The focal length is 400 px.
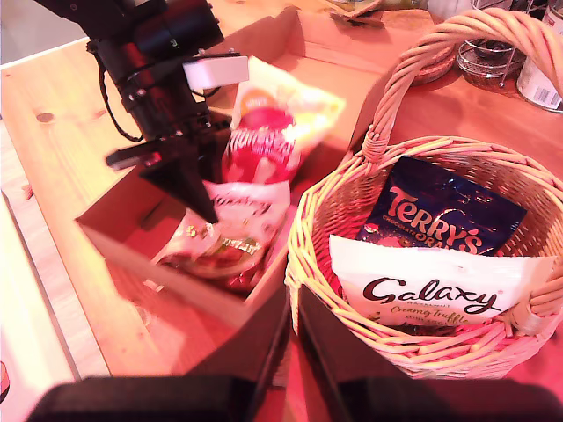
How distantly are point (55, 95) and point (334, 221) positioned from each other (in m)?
0.543

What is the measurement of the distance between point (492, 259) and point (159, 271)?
0.881ft

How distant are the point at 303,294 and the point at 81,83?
27.04 inches

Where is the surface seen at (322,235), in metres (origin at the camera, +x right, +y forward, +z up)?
(0.031, 0.351, -0.019)

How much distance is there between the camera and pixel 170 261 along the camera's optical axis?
0.381 meters

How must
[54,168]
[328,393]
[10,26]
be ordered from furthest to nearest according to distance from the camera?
1. [10,26]
2. [54,168]
3. [328,393]

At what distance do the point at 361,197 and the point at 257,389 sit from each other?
0.961 ft

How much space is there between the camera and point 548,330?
230mm

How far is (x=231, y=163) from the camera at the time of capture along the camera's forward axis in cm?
37.8

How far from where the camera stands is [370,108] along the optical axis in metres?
0.446

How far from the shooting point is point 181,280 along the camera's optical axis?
343 millimetres

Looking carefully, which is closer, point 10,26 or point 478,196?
point 478,196

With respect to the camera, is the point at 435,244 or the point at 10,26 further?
the point at 10,26

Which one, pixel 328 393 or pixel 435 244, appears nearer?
pixel 328 393

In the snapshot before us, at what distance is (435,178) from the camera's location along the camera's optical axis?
0.320 meters

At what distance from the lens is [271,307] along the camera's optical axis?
0.111m

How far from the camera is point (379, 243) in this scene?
335 mm

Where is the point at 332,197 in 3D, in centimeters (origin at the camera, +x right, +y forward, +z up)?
(3.6, 32.3, 1.3)

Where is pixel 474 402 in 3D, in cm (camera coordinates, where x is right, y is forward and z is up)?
(2.5, 5.3, -2.5)

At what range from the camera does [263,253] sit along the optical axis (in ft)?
1.244

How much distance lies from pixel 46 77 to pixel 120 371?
56.7 centimetres

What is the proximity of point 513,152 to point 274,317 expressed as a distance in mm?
290

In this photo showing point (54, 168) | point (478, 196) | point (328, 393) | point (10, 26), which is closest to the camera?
point (328, 393)
